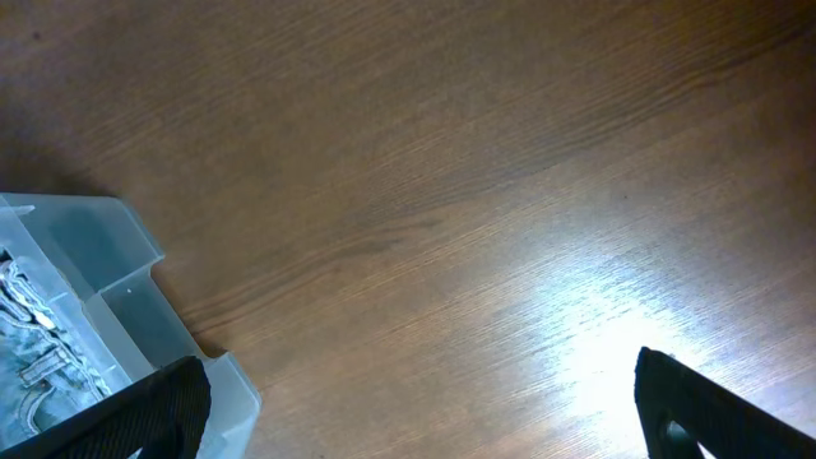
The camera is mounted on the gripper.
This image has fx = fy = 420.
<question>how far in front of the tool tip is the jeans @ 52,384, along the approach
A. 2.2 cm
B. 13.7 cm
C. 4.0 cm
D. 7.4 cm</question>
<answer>B</answer>
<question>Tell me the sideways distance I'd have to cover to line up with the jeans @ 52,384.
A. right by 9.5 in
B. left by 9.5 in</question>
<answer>B</answer>
